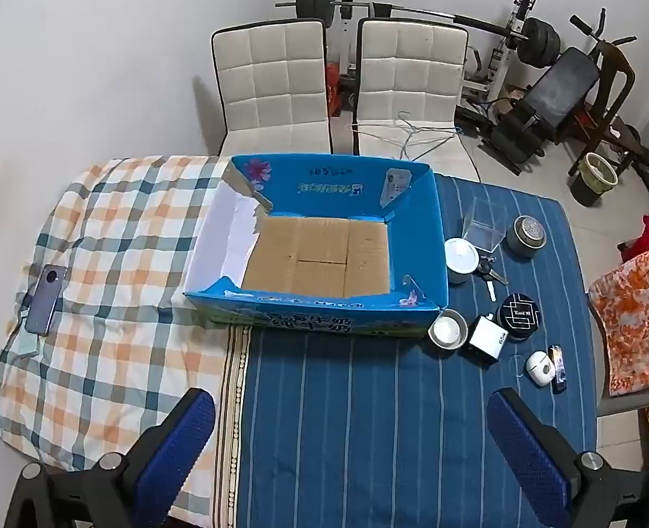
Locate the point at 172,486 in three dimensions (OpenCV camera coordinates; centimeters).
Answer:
(-4.6, 6.3, 7.3)

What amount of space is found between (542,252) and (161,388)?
2.332ft

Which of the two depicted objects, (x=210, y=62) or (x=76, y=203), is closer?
(x=76, y=203)

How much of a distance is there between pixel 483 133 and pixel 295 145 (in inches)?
50.02

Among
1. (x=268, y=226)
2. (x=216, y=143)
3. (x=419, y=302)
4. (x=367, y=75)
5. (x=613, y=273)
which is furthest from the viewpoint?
(x=216, y=143)

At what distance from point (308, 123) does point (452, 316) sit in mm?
987

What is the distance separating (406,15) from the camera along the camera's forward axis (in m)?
1.486

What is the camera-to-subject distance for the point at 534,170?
5.383ft

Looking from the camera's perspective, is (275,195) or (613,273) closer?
(275,195)

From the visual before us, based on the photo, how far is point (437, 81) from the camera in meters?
1.039

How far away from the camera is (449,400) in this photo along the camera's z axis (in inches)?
16.52

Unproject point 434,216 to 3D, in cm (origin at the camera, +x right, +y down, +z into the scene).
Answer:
(15.4, -6.8, 44.4)

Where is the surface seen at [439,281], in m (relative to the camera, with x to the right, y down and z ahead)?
(0.143, 0.020, 0.396)

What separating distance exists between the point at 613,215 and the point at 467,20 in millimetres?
1490

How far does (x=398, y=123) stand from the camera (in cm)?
116.4

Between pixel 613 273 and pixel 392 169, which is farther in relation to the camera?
pixel 613 273

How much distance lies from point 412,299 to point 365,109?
0.942m

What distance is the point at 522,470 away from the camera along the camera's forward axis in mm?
70

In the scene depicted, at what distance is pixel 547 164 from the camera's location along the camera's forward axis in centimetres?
167.6

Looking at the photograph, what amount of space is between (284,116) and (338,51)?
3.223 ft

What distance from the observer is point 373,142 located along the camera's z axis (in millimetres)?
1114

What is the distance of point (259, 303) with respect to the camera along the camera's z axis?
389 mm

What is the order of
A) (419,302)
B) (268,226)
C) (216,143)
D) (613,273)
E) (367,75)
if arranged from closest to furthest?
(419,302)
(268,226)
(613,273)
(367,75)
(216,143)
